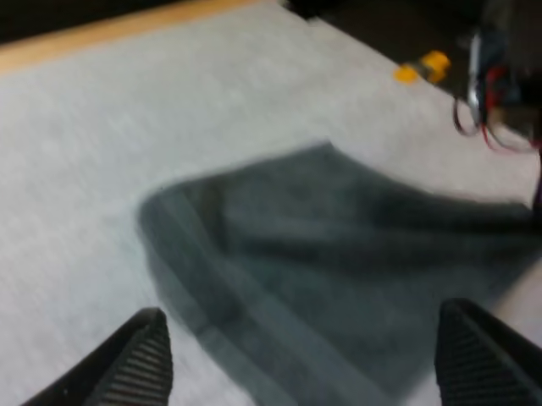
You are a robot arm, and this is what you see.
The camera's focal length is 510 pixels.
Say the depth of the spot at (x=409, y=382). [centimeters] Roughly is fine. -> Looking through the camera, the spot at (x=409, y=382) is about 39cm away.
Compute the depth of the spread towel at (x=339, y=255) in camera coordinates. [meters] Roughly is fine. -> In camera coordinates, the spread towel at (x=339, y=255) has a depth of 0.47m.
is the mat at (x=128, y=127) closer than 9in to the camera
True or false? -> false
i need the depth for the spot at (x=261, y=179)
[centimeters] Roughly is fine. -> Relative to the camera, the spot at (x=261, y=179) sits at a depth of 52cm.
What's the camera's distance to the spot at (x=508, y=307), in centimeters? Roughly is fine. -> In camera coordinates, the spot at (x=508, y=307) has a depth of 46cm.
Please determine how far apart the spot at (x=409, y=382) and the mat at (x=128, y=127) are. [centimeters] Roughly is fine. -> The spot at (x=409, y=382) and the mat at (x=128, y=127) are 38cm apart.
